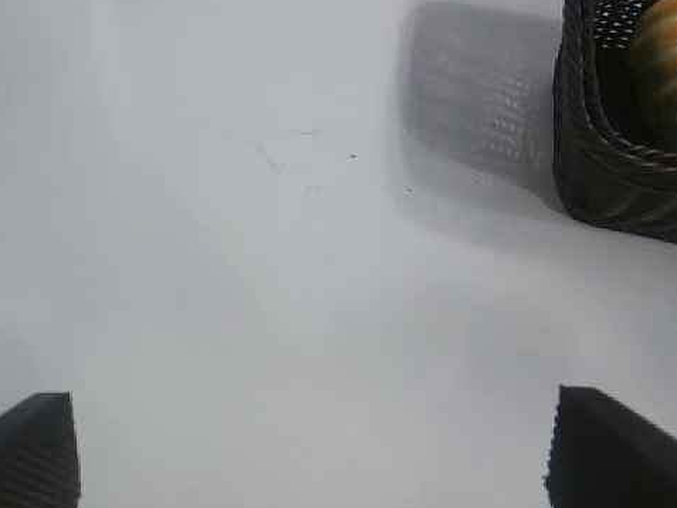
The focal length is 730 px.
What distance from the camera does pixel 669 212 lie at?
16.19 inches

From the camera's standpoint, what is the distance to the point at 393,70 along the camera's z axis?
50.0cm

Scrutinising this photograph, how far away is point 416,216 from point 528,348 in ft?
0.331

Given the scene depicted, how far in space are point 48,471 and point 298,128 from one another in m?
0.375

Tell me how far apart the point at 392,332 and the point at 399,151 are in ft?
0.415

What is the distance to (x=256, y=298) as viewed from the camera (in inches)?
15.81

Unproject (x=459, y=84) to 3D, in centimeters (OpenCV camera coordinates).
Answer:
(8.1, -11.4, 49.9)

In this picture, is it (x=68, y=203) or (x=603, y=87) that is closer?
(x=68, y=203)

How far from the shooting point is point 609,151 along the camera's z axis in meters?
0.379

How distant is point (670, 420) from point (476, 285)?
123mm

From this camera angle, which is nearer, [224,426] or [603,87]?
[224,426]

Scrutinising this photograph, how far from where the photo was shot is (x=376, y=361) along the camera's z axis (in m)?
0.391

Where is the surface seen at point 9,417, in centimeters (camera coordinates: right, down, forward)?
(-4.8, 2.4, 10.5)

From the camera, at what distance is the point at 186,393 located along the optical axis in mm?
370

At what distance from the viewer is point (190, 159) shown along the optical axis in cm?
44.4

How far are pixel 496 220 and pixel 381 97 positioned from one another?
0.375 ft

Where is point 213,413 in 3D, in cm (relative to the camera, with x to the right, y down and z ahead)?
(-6.3, 8.0, 36.6)

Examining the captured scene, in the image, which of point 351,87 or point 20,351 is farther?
point 351,87

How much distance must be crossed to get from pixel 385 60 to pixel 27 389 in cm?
30.8

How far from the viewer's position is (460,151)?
0.471 meters

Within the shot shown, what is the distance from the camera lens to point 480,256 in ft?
1.418
